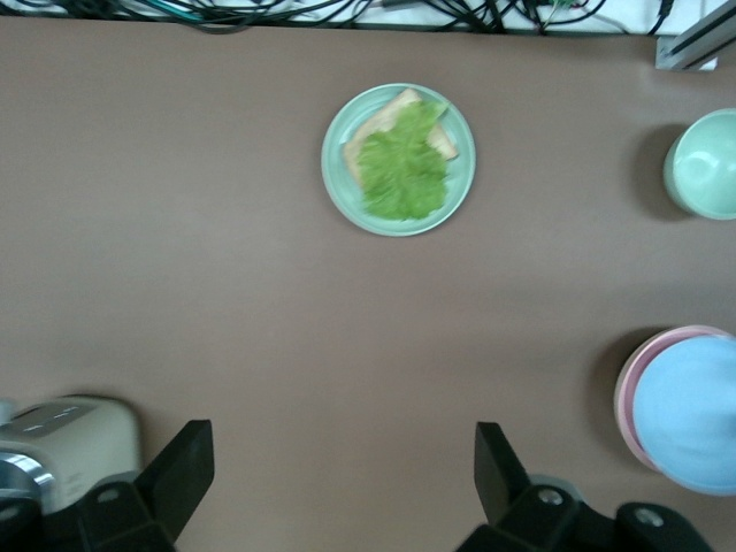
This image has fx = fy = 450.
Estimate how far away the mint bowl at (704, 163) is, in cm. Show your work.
Real size ≈ 12.3 cm
Opposite edges: (699, 119), (699, 215)
Apparent size = 215 − 119 = 96 px
Distance from the camera = focal length × real size / apparent size = 450 × 12.3 / 96 = 57.7 cm
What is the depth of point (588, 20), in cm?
60.3
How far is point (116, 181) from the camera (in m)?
0.61
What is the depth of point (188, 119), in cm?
61.0
